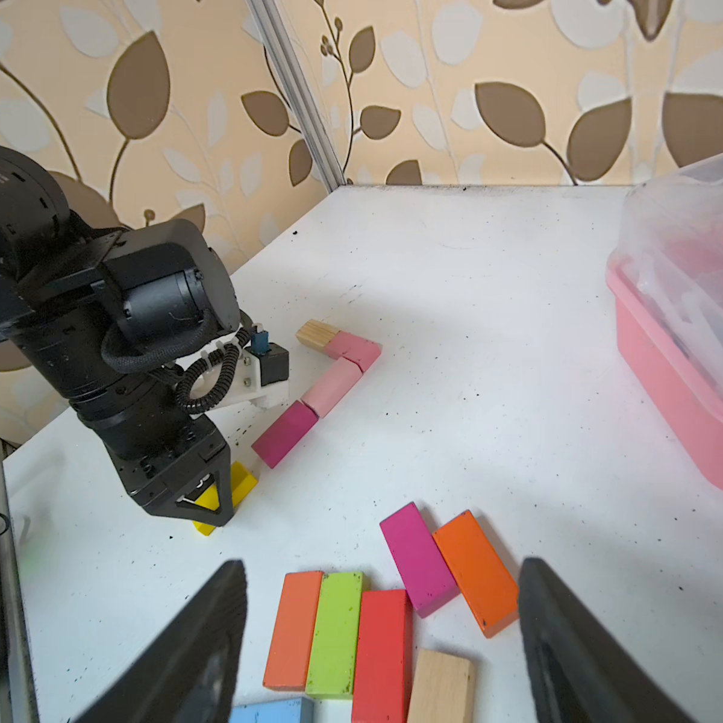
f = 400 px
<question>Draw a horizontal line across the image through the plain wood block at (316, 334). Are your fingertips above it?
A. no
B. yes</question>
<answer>A</answer>
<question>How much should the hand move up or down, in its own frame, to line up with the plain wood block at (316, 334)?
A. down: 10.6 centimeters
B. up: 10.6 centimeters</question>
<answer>A</answer>
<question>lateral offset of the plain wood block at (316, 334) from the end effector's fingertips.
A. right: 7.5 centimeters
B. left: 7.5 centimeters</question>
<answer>B</answer>
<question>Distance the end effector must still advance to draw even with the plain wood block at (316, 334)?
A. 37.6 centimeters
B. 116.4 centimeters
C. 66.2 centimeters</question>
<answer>A</answer>
